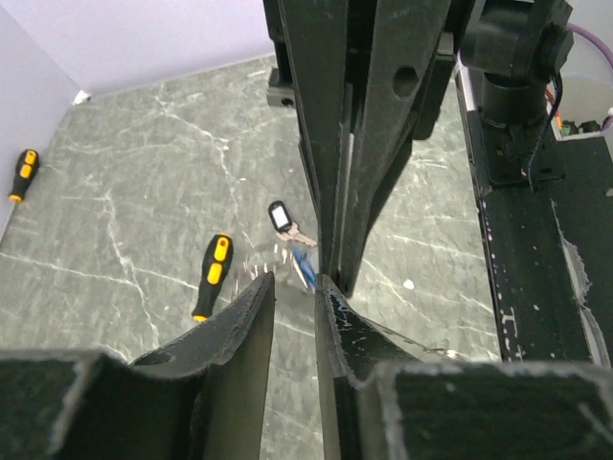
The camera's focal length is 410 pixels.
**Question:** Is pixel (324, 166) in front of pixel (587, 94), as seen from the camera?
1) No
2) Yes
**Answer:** 2

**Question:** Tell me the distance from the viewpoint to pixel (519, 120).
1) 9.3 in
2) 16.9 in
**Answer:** 2

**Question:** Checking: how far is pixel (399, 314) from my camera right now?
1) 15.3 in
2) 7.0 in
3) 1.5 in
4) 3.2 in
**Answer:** 1

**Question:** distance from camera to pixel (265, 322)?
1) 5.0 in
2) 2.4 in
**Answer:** 1

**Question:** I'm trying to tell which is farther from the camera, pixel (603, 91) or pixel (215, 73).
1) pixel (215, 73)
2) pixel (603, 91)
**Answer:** 1

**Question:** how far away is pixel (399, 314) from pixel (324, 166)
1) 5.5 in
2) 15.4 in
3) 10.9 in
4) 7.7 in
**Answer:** 3

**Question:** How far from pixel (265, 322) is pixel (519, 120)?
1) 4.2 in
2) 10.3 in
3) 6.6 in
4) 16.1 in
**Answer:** 4

